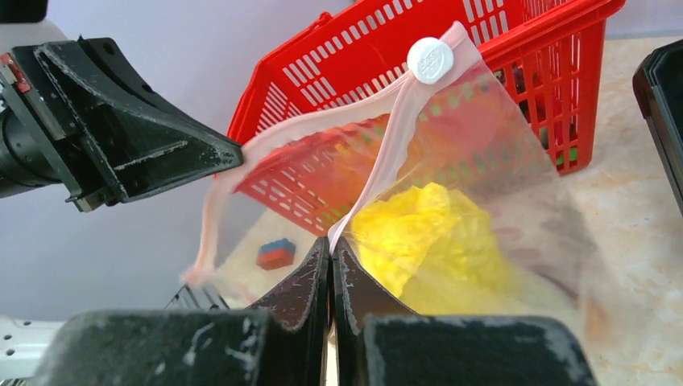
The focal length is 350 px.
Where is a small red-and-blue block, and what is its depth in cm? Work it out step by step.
Pixel: (276, 252)
Edge pixels: (257, 260), (295, 249)
Size in the image = sqrt((295 - 257)^2 + (260 - 249)^2) = 40 px
True size: about 7.2 cm
Distance = focal length * true size / size in the image = 350 * 7.2 / 40 = 63.0 cm
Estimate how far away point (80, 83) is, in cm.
19.6
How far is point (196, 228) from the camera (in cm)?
76.7
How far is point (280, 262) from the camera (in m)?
0.63
